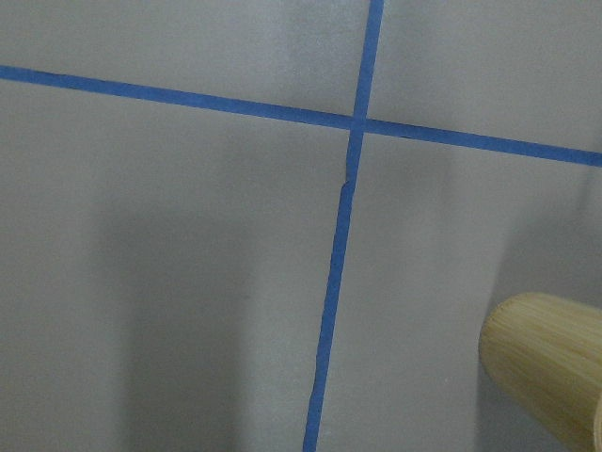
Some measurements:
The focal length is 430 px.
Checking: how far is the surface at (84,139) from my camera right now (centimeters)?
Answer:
31.8 cm
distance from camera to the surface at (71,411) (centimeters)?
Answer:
32.6 cm
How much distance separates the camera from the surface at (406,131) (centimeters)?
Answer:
32.3 cm
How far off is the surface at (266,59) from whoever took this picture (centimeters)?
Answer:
31.9 cm
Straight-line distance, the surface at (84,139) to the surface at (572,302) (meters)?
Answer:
0.362 m
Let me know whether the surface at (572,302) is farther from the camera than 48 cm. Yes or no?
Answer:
No
